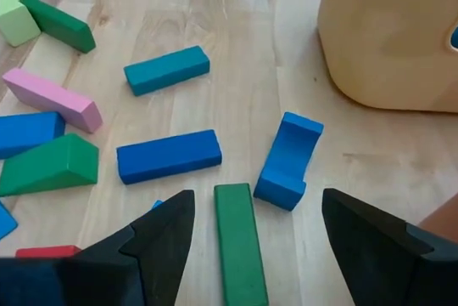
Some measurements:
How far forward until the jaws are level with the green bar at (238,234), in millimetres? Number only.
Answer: 43
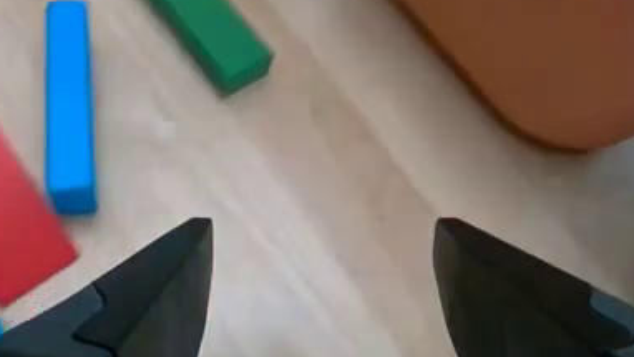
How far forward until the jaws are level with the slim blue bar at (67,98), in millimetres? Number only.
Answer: 78
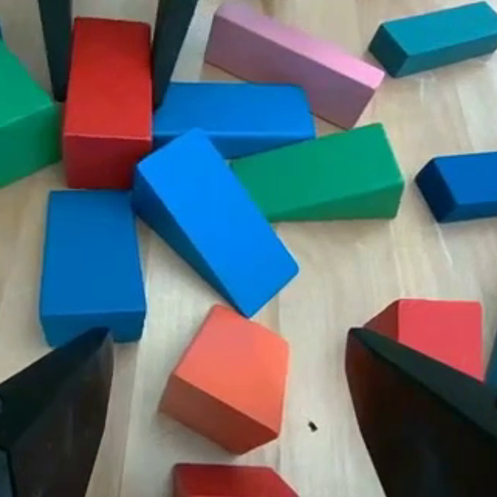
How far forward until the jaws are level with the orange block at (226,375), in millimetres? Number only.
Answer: 15
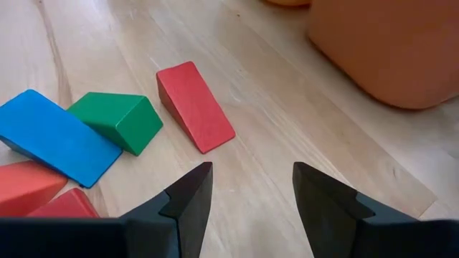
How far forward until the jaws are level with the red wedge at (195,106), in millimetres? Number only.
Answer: 61
